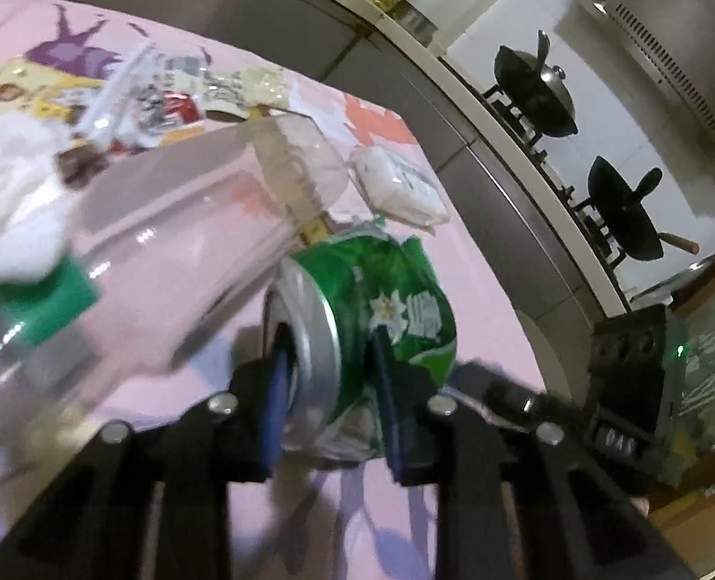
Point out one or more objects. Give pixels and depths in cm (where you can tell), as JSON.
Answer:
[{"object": "crushed green can", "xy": [373, 316], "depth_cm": 11.0}, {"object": "pink floral tabletop", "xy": [449, 257], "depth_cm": 37.0}, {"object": "clear plastic bottle", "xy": [186, 222]}]

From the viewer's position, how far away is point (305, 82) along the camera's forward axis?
14.68 inches

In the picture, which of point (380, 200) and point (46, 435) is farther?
point (380, 200)

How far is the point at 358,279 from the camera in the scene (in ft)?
0.357

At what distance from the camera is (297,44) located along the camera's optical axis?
2.067 feet

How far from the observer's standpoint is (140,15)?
13.78 inches

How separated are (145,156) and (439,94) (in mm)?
720

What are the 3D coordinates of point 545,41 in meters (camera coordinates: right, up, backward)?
(0.360, 0.442, -0.479)

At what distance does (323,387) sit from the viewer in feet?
0.318

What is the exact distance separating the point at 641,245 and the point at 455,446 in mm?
914

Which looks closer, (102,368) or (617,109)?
(102,368)

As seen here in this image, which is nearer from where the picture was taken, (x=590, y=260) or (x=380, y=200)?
(x=380, y=200)

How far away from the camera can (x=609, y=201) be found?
684 millimetres

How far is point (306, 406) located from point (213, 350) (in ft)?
0.217

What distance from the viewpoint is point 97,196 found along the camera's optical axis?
0.275 feet

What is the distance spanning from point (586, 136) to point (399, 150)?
916mm

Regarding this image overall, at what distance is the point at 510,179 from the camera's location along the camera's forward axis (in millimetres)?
647

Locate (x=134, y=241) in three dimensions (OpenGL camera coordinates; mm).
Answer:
(-65, 13, -90)
